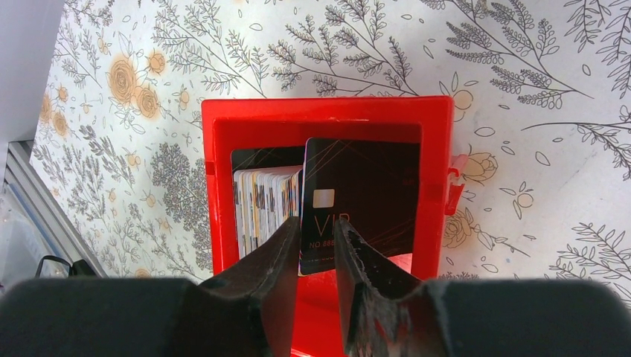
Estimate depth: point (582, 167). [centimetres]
15.7

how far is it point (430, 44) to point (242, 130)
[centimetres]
11.4

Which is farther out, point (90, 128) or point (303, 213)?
point (90, 128)

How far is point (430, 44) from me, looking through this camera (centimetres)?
17.9

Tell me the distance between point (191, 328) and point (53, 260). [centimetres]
51.0

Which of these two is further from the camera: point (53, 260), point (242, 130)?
point (53, 260)

